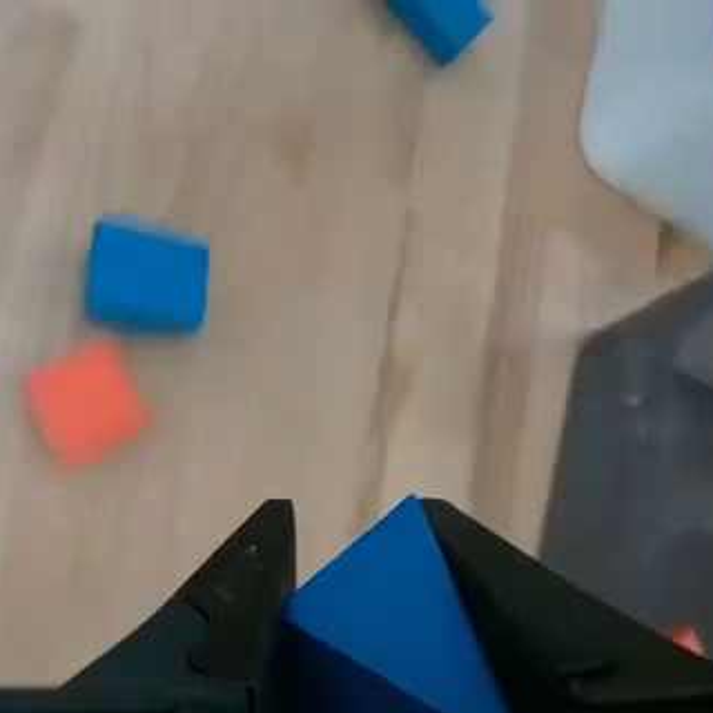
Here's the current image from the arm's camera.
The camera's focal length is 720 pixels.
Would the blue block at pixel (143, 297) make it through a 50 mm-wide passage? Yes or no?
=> yes
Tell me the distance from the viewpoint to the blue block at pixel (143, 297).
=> About 21.7 cm from the camera.
